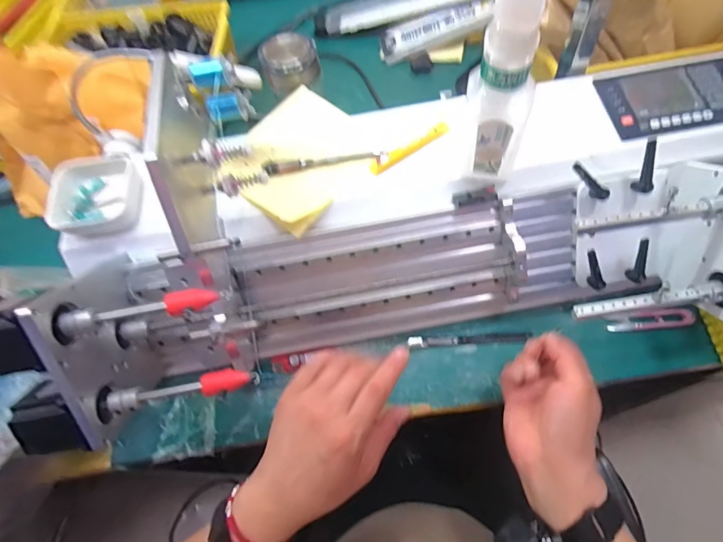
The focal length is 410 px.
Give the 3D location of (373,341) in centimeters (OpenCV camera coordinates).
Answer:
(1.7, 8.8, 51.7)

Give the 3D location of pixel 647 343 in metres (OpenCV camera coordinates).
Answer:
(0.336, 0.085, 0.454)

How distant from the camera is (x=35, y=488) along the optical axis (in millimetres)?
483

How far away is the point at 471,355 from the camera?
19.03 inches

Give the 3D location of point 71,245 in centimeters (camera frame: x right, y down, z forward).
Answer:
(-30.9, -2.7, 47.8)

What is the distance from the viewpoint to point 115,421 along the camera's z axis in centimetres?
40.8

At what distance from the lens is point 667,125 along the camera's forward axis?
0.42 m

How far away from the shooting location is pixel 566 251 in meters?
0.45

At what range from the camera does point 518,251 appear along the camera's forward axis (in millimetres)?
401

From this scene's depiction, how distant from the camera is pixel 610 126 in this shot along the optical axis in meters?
0.43

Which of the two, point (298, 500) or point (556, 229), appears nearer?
point (298, 500)

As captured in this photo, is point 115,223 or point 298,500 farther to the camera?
point 115,223

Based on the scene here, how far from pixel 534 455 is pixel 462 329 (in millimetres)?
182

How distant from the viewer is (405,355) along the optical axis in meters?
0.37

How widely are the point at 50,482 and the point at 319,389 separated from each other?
35.4cm

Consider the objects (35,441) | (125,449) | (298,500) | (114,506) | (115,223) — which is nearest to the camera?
(298,500)

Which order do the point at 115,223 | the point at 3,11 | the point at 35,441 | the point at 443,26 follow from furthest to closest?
the point at 3,11
the point at 443,26
the point at 115,223
the point at 35,441

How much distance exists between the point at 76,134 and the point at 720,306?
0.77 m

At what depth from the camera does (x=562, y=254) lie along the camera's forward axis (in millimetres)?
451

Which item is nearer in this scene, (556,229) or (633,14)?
(556,229)

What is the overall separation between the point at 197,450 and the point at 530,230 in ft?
1.47

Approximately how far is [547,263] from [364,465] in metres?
0.29

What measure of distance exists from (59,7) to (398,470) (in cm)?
100.7
